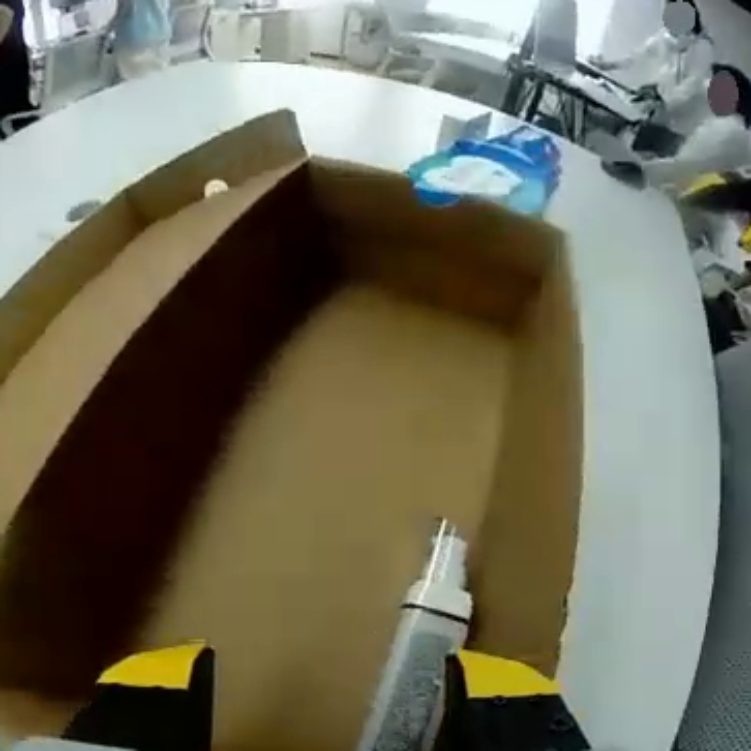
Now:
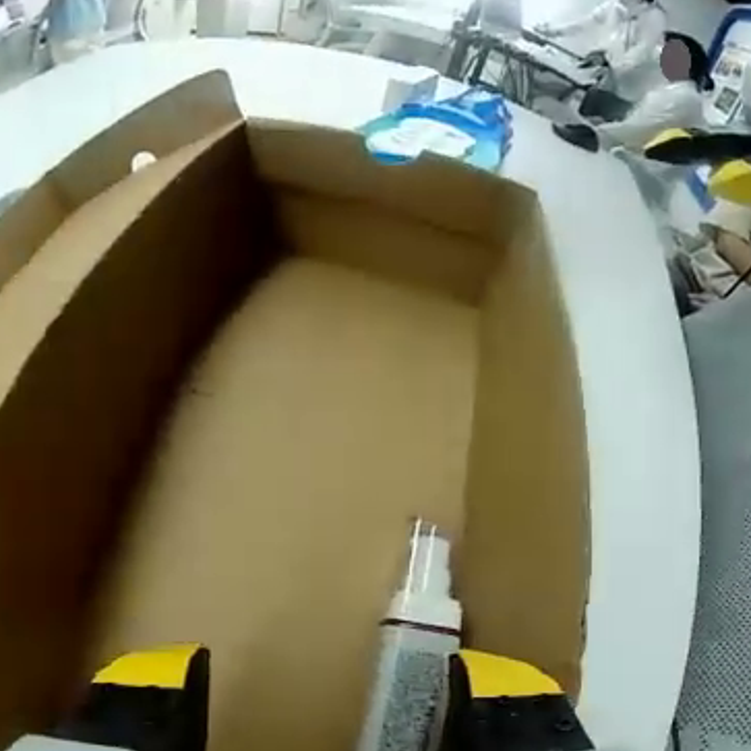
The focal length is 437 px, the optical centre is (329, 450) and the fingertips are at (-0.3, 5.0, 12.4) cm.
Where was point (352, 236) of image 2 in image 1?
[404, 265]
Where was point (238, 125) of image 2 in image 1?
[303, 163]
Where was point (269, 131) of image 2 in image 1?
[330, 169]
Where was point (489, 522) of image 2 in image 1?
[506, 526]
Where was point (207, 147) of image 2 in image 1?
[274, 184]
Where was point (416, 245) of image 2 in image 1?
[460, 278]
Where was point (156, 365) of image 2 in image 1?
[222, 373]
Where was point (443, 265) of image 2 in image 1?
[484, 296]
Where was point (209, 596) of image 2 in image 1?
[248, 580]
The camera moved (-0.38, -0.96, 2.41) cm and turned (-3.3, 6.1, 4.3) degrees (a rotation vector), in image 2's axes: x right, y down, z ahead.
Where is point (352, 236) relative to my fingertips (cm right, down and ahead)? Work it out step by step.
In image 1: (404, 265)
Lens distortion: too large to triangulate
Estimated depth ≈ 22.1 cm
Right of the camera ≈ 1.3 cm
Down from the camera ≈ -11.8 cm
From the fingertips = (right, down, depth) − fingertips = (1.3, -11.8, 22.1) − (-0.3, 5.0, 12.4) = (1.6, -16.8, 9.7) cm
Between the fingers? no
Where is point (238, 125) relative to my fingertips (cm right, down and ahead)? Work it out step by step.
In image 1: (303, 163)
Lens distortion: too large to triangulate
Estimated depth ≈ 16.4 cm
Right of the camera ≈ -4.4 cm
Down from the camera ≈ -15.7 cm
From the fingertips = (right, down, depth) − fingertips = (-4.4, -15.7, 16.4) − (-0.3, 5.0, 12.4) = (-4.1, -20.7, 4.0) cm
Between the fingers? no
